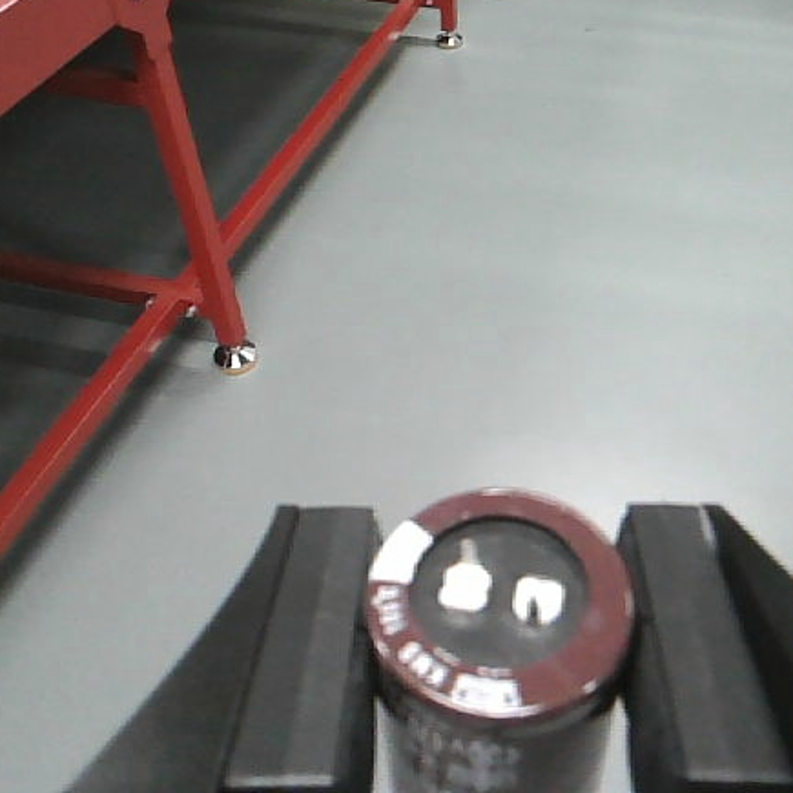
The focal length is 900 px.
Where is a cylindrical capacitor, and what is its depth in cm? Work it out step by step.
Position in the image: (500, 597)
Endpoints: (374, 640), (629, 640)
Span in pixels = 629 - 374 = 255 px
True span ≈ 3.0 cm
Distance = focal length × true span / span in pixels = 900 × 3.0 / 255 = 10.6 cm
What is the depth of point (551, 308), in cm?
174.7
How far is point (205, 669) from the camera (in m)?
0.09
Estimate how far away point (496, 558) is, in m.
0.11
